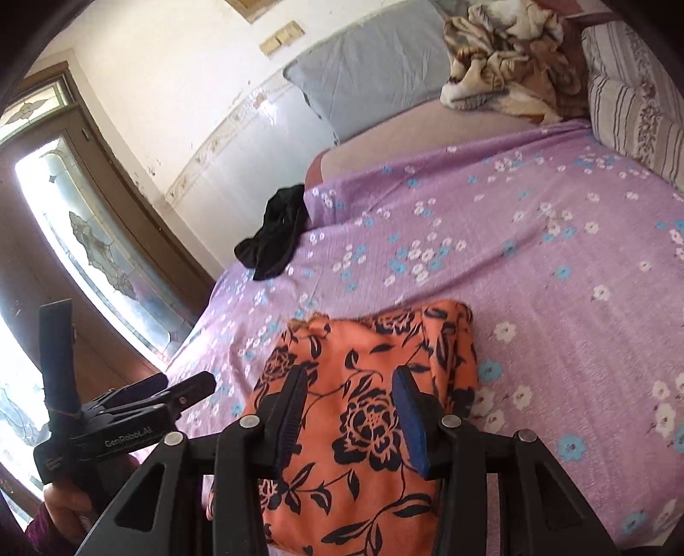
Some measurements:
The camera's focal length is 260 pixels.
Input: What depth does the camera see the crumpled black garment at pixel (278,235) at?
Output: The picture puts the crumpled black garment at pixel (278,235) at a depth of 733 mm.
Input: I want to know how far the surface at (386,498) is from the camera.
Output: The range from the camera to the surface at (386,498) is 112 mm.
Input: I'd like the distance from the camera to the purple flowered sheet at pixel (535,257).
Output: The z-distance from the camera to the purple flowered sheet at pixel (535,257) is 253 mm.
